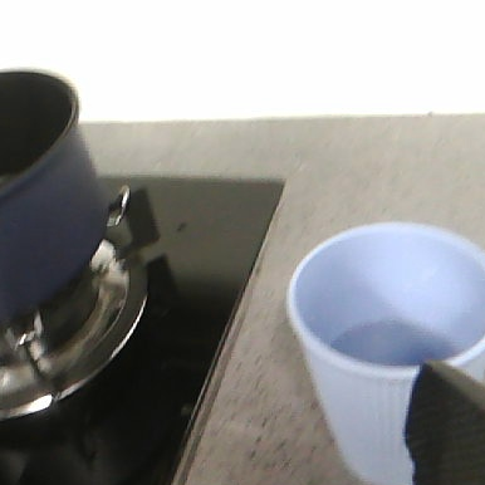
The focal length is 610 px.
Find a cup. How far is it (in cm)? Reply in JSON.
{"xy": [390, 297], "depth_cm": 29.6}
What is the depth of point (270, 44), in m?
0.534
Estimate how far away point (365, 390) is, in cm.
23.7
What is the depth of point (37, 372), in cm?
37.7
